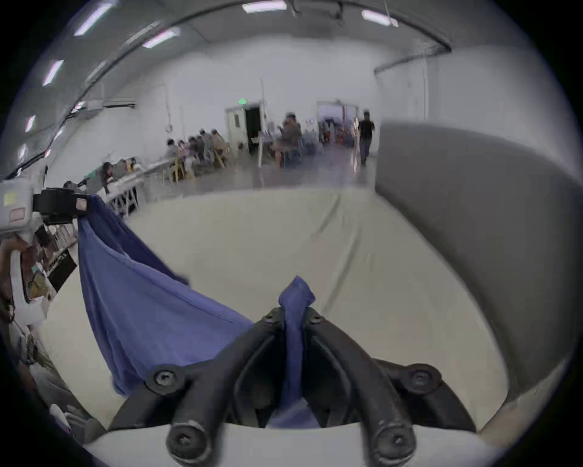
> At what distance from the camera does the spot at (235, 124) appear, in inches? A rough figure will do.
219
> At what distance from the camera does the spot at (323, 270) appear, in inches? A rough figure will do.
21
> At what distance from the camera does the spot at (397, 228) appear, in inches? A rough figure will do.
28
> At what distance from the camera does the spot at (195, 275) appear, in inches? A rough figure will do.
21
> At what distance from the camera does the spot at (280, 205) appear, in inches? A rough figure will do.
38
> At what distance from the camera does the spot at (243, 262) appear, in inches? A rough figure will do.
23
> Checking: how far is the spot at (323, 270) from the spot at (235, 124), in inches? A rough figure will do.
275
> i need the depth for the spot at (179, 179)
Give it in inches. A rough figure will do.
162
